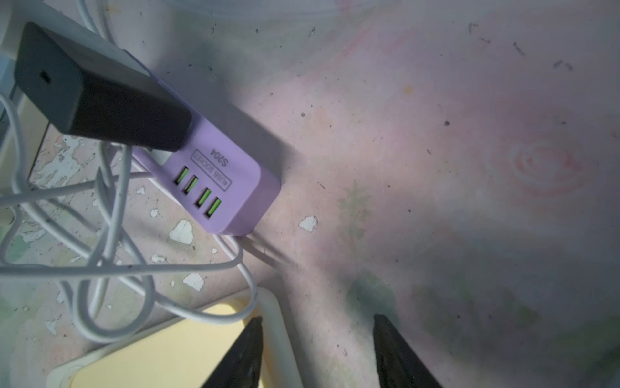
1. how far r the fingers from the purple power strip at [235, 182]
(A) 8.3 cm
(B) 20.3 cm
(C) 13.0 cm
A
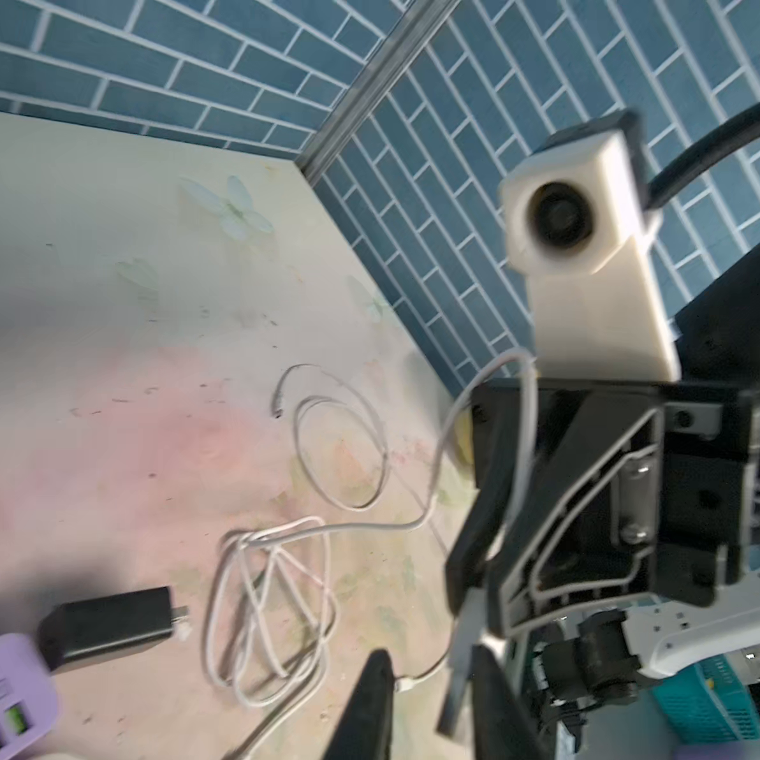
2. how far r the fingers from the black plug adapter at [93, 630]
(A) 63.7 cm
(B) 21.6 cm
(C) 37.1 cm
B
